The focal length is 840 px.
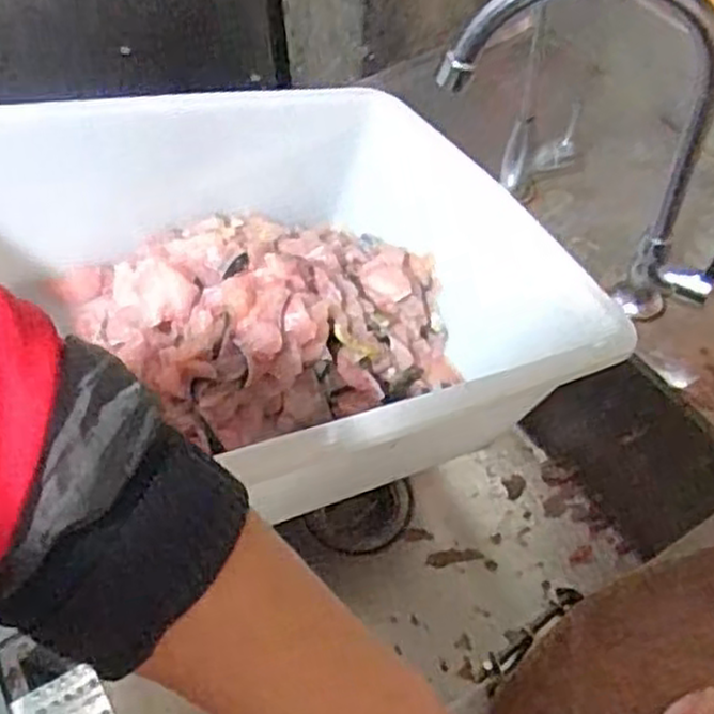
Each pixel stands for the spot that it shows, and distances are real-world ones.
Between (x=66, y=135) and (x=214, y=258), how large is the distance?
175 mm

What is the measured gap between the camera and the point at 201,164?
31.17 inches

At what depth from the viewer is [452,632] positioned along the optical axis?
0.819 metres

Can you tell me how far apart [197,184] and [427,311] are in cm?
25.8

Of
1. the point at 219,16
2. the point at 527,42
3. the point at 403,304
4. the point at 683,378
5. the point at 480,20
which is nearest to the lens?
the point at 480,20

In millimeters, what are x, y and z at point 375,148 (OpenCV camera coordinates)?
(19, -209, 833)

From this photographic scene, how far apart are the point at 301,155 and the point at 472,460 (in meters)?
0.368

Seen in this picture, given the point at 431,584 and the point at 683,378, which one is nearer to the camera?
the point at 683,378

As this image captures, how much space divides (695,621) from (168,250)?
47.9cm

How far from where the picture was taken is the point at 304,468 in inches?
19.52

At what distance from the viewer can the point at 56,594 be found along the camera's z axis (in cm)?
27.8

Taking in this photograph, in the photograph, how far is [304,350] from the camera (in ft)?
2.247

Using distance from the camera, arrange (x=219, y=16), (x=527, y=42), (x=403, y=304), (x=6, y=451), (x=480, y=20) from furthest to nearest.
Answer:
(x=219, y=16), (x=527, y=42), (x=403, y=304), (x=480, y=20), (x=6, y=451)

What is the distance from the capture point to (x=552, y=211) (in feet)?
2.585

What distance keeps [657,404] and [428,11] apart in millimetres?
535

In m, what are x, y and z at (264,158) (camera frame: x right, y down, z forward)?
(-0.090, -0.194, 0.810)

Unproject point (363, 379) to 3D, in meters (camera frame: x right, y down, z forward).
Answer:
(0.006, 0.019, 0.718)

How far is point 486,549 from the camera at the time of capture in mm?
856

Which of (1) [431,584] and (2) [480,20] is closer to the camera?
(2) [480,20]

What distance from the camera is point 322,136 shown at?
2.659 ft

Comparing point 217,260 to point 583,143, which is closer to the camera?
point 217,260

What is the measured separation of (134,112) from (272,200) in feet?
0.593

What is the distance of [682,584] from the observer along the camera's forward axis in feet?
1.565
